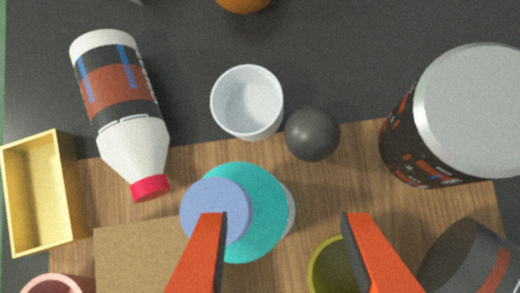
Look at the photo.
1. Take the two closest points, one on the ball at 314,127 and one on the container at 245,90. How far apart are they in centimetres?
0.7
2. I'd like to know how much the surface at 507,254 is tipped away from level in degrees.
39
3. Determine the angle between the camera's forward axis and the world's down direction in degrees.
13
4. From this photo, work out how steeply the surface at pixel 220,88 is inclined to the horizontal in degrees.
86
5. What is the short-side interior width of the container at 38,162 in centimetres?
5.2
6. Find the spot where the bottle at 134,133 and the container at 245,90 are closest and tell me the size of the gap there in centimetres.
4.5
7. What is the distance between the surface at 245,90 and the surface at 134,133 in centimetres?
10.2
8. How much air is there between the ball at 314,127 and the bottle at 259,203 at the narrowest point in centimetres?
2.3
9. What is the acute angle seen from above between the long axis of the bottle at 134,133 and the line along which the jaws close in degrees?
67
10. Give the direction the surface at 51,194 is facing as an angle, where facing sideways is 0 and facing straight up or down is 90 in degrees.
90
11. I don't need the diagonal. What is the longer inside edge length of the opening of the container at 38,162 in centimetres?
9.6
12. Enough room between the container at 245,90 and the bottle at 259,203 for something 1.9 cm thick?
Yes
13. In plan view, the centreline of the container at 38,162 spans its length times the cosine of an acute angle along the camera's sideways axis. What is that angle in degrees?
74
